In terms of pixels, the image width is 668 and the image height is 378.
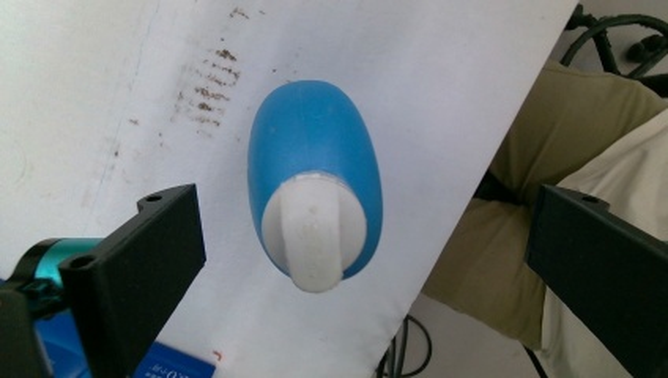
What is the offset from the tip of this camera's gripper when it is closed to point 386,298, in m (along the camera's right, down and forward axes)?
(0.039, 0.095, 0.205)

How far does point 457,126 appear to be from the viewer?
28.9cm

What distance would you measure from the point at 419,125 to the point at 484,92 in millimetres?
60

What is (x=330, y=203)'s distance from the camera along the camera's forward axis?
0.101 m

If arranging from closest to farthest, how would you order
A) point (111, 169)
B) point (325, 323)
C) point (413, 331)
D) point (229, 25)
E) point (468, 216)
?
point (229, 25), point (111, 169), point (325, 323), point (468, 216), point (413, 331)

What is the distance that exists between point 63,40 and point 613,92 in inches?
22.14

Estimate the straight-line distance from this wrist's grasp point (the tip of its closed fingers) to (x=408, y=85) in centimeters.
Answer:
19.8

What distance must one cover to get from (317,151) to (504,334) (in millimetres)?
469

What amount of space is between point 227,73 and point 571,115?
38.9cm

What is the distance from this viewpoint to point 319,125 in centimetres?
12.2

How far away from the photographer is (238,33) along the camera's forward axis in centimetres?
27.0

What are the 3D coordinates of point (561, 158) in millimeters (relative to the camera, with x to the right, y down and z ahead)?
(280, -38, 418)

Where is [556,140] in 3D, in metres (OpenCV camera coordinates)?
(0.271, -0.059, 0.413)

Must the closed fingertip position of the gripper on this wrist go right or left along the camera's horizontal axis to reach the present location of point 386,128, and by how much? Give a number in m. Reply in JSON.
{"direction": "right", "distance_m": 0.035}

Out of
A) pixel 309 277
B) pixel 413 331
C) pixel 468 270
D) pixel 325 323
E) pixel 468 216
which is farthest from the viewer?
pixel 413 331

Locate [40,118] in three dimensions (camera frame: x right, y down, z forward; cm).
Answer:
(-24.2, -5.8, 28.0)

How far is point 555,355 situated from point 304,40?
0.455 meters

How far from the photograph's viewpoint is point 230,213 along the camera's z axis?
11.76 inches

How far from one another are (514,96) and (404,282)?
0.188 meters

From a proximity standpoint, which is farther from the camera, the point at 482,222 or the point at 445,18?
the point at 482,222

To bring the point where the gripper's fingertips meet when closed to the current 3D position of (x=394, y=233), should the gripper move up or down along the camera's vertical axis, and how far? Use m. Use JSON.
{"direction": "down", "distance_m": 0.033}

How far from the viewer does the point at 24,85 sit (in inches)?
10.80

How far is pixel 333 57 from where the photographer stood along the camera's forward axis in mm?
275

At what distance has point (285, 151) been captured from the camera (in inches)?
4.67

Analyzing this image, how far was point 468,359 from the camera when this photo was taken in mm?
1137

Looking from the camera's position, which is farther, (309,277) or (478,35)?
(478,35)

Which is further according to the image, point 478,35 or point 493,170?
point 493,170
